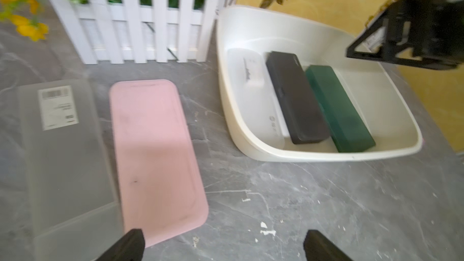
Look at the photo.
How far does the hand need to go straight ahead to be even with the pink case near <164, 203>?
1) 2 centimetres
2) 8 centimetres
3) 4 centimetres
2
Give the along-axis distance from the fingertip plane to the white storage box near <261, 31>.
1) 34 centimetres
2) 17 centimetres
3) 8 centimetres
1
State whether the white storage box near <261, 31> appears left or right of the gripper.
1) left
2) right
2
Sideways, where's the pink case near <164, 203> compared to the fingertips?
1) left: 6 centimetres
2) right: 6 centimetres
1
In the wrist camera image, does the gripper need to move up or down to point straight at the white storage box near <261, 31>?
1) down
2) up
2
